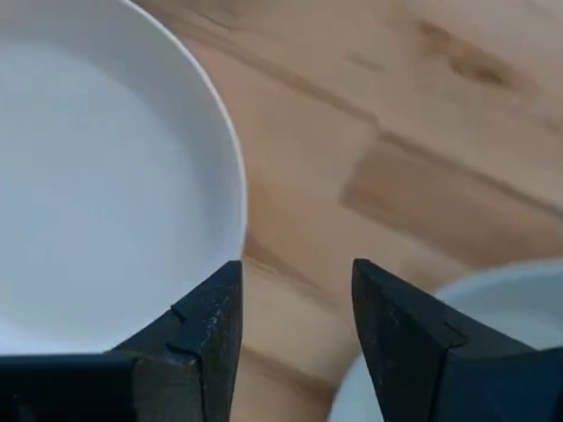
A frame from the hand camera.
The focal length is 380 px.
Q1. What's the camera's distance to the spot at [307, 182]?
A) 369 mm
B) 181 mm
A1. B

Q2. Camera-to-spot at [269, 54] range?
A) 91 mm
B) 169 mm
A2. B

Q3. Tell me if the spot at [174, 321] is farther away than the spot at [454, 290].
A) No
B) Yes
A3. A

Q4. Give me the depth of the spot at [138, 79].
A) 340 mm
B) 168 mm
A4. B

